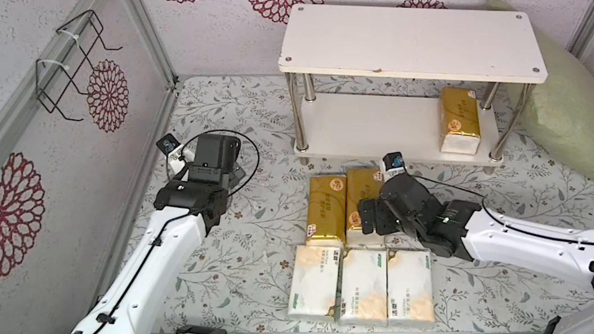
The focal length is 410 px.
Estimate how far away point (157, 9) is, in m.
1.10
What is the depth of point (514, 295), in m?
0.85
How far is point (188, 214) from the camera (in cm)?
54.1
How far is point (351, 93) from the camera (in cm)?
120.9
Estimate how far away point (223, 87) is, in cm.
122.7
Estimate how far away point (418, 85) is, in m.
1.23
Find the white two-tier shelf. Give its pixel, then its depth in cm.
(500, 44), 81.3 cm
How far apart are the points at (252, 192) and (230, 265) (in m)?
0.18
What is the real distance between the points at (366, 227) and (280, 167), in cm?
34.4
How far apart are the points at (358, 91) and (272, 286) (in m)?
0.58
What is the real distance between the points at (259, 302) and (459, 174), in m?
0.55
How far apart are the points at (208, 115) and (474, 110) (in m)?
0.71
